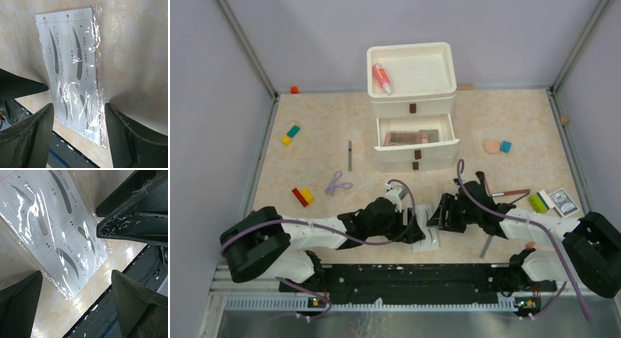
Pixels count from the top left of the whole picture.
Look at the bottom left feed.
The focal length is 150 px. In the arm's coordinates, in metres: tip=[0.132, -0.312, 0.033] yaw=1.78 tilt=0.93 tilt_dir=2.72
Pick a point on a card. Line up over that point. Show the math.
Card: pixel (44, 226)
Where the gripper would land: (61, 268)
Error right in the picture ~ -0.020 m
Error up in the picture ~ 0.046 m
Picture right, in the arm's axes = (cos(yaw), sin(yaw)) = (cos(1.78), sin(1.78)) = (-0.208, 0.978)
Picture up, in the arm's axes = (-sin(yaw), cos(yaw)) = (-0.978, -0.208)
Move = error right * picture right + error up * picture up = -0.020 * (-0.208, 0.978) + 0.046 * (-0.978, -0.208) = (-0.041, -0.029) m
New position = tip + move = (0.132, -0.312) + (-0.041, -0.029) = (0.091, -0.341) m
Distance to move = sqrt((-0.041)**2 + (-0.029)**2) = 0.050 m
Lined up to begin with (within 0.02 m)? 0.050 >= 0.02, so no
